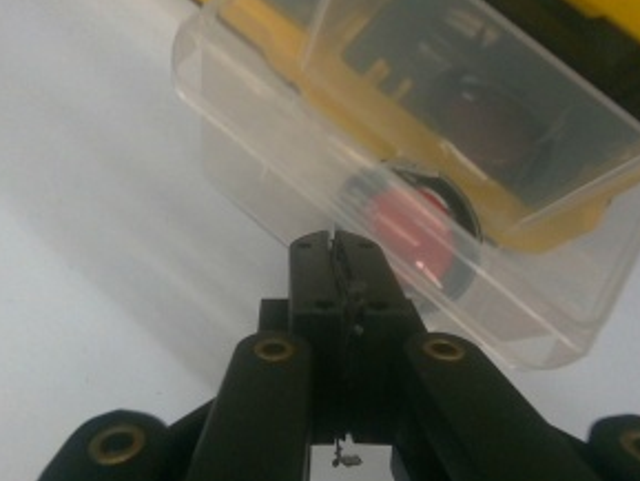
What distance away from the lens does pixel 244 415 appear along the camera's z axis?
59 mm

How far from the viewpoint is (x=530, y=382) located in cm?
21.9

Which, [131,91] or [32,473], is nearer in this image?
[32,473]

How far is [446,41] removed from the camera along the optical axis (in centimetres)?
18.2

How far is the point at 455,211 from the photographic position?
0.644 ft

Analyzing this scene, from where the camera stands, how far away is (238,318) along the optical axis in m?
0.192

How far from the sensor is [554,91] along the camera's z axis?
0.558 ft

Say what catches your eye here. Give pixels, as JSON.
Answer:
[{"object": "clear plastic drawer", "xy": [435, 193]}]

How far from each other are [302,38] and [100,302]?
0.144 m

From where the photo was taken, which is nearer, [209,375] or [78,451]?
[78,451]

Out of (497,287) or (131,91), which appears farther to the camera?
(131,91)

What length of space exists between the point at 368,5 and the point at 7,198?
0.162m

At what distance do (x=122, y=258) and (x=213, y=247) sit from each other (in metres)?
0.037

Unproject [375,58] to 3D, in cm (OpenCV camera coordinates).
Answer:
(2.3, -7.7, 20.7)

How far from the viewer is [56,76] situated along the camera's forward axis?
207mm

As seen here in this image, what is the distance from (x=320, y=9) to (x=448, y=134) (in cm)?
7.6

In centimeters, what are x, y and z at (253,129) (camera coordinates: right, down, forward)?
(-1.7, -2.8, 12.1)

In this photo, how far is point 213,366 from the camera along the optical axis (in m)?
0.184
